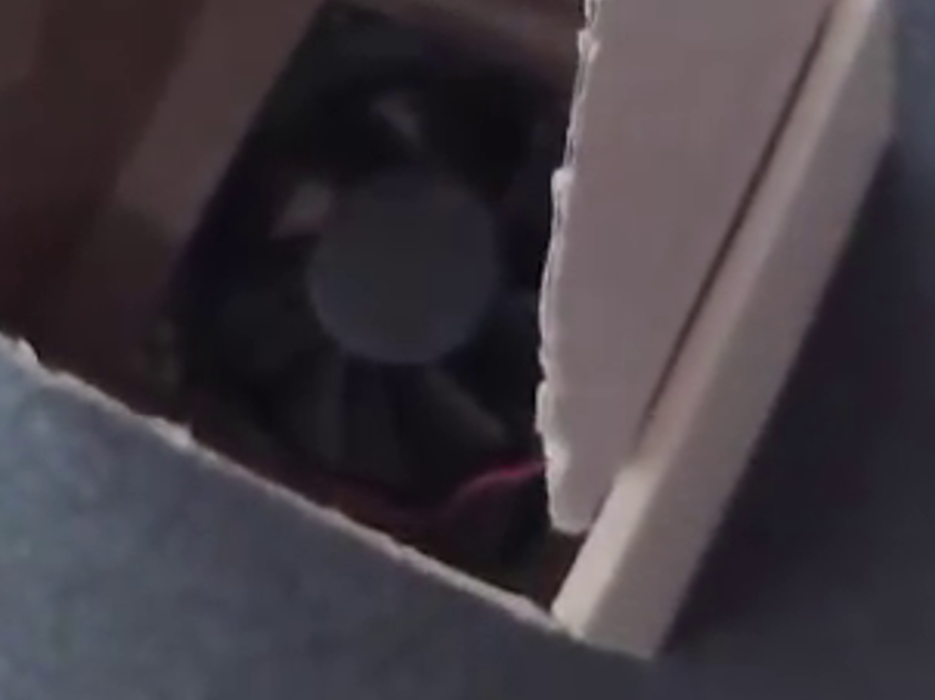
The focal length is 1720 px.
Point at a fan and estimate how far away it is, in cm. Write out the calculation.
Position in the image: (404, 267)
Edge pixels: (309, 472), (491, 62)
Size in pixels = √((491 - 309)² + (472 - 62)²) = 449 px
Physical size ≈ 9.5 cm
Distance from the camera = focal length · physical size / size in pixels = 1720 · 9.5 / 449 = 36.4 cm
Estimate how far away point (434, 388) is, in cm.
35.2
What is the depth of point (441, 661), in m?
0.36
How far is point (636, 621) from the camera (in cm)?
31.5
